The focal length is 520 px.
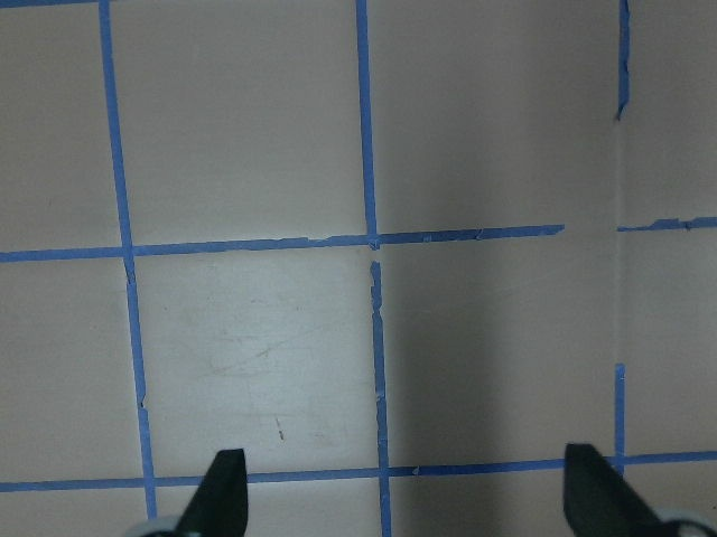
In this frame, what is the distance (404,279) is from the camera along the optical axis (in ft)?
1.668

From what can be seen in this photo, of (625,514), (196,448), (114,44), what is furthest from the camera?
(196,448)

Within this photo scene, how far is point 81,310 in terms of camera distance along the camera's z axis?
51.2cm

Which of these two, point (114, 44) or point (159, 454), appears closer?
point (114, 44)

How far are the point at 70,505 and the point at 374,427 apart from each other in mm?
326

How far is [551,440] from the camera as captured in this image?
52.7 cm

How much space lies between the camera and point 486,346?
0.516m

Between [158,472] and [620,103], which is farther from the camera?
[158,472]

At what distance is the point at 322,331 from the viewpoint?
0.515 m

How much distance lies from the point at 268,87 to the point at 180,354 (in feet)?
0.895

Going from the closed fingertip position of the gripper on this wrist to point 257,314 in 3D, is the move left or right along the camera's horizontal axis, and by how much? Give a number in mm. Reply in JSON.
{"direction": "left", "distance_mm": 116}

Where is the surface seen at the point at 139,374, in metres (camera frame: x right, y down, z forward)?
(-0.222, 0.104, 0.520)

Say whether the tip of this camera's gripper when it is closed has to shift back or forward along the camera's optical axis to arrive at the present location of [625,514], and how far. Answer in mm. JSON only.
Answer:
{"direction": "back", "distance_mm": 50}

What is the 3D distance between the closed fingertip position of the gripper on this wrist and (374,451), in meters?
0.390

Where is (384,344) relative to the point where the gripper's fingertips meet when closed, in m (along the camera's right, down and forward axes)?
(0.011, 0.016, 0.356)

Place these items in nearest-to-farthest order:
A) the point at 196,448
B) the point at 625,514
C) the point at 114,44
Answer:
the point at 625,514 → the point at 114,44 → the point at 196,448

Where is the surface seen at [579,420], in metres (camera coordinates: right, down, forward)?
(0.220, 0.151, 0.525)

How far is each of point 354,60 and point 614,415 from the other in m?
0.433

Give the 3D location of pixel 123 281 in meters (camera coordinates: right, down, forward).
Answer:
(-0.233, 0.011, 0.509)

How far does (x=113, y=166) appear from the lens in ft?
1.628

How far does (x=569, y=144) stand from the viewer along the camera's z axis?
1.619 ft

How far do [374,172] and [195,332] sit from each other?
0.775 feet

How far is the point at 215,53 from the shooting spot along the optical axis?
0.484 meters

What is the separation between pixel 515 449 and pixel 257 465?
264 mm

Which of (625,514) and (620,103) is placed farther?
(620,103)

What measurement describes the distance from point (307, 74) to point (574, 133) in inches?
10.15

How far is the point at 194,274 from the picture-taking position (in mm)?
508
